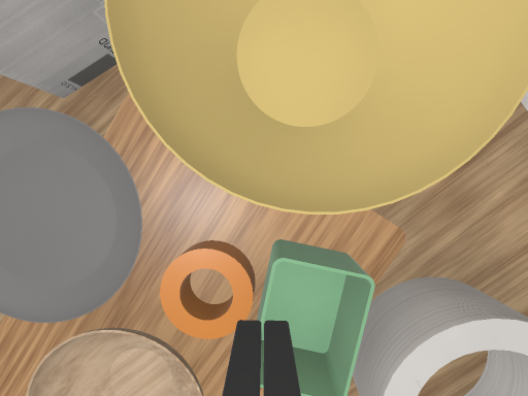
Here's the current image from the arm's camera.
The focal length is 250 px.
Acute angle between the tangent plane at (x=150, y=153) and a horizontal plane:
0°
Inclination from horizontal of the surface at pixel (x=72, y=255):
0°
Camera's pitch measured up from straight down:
5°
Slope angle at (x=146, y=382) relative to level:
0°
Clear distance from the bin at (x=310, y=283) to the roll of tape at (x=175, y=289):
6 mm
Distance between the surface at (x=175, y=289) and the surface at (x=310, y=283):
84 mm
